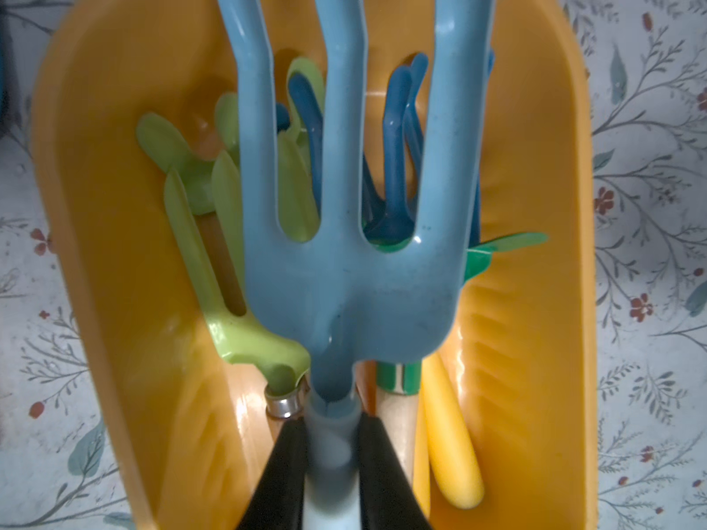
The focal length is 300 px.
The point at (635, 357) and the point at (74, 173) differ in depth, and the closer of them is the point at (74, 173).
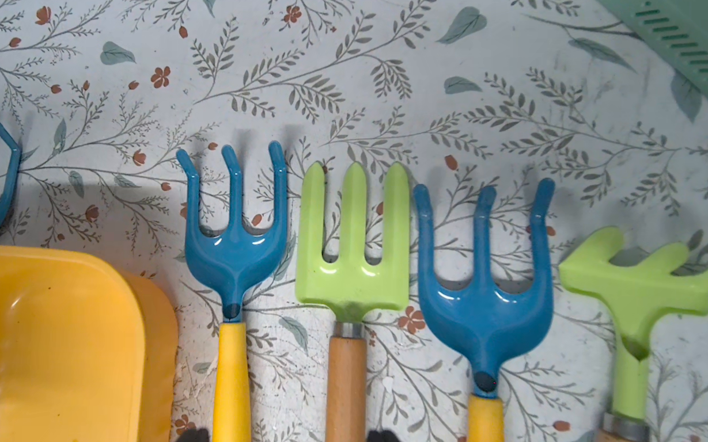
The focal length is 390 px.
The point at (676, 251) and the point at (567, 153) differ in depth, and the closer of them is the point at (676, 251).
